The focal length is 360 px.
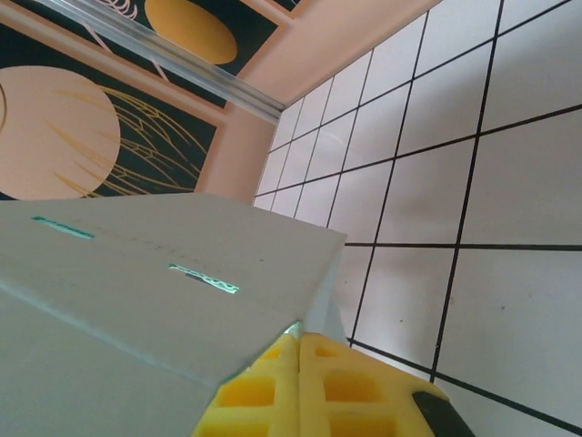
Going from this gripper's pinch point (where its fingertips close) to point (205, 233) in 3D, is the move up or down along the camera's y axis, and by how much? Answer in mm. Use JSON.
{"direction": "up", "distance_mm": 29}

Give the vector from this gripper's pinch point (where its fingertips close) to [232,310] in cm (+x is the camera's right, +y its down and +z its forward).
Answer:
(-1.8, -1.1, 0.4)

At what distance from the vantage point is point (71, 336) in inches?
3.06

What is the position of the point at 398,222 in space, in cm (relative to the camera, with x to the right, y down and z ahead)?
(10.8, 0.0, 35.8)

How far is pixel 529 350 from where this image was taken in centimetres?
21.9

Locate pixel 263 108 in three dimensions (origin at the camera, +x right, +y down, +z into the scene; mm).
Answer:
(-63, -262, 829)

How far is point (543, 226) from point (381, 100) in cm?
27.8

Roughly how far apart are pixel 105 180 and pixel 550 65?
69.7 cm

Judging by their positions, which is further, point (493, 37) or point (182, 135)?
point (182, 135)

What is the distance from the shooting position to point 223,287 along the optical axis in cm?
11.2

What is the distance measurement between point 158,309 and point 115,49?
78.0 cm

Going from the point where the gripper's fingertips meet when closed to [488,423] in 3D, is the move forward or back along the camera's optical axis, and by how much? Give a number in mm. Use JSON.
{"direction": "forward", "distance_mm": 132}

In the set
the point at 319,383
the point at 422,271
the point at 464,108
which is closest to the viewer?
the point at 319,383

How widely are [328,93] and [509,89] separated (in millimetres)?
349

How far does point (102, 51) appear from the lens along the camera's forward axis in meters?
0.69

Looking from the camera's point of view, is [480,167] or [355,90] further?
[355,90]

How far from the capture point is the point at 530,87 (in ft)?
0.92

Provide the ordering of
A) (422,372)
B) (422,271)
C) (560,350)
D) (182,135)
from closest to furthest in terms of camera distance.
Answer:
(560,350) → (422,372) → (422,271) → (182,135)

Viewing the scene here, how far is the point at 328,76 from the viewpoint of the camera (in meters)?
0.64

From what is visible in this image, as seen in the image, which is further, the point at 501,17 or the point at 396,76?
the point at 396,76

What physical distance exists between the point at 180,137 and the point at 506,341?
0.70 meters

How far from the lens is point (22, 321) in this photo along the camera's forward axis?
0.08 metres

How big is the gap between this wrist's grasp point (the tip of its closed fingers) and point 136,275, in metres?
0.05

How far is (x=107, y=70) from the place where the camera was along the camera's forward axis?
0.70m

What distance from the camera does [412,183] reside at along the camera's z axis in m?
0.36

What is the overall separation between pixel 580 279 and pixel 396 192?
18.8cm

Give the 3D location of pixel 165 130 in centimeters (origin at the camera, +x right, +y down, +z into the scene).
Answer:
(-26.2, -19.1, 74.5)
